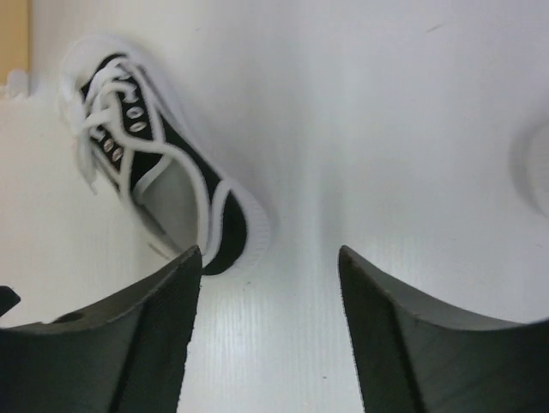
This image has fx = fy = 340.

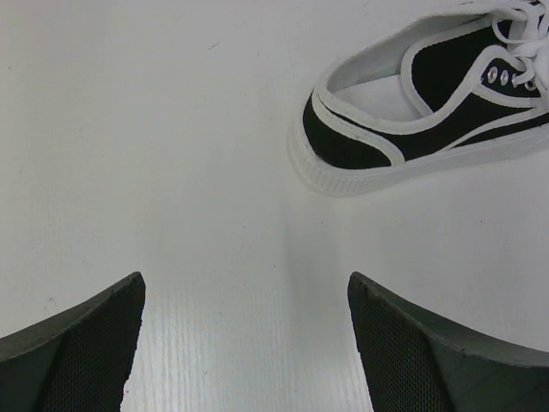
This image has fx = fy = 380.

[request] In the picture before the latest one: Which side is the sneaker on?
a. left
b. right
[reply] a. left
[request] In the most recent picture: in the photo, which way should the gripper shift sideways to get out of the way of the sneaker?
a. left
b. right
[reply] a. left
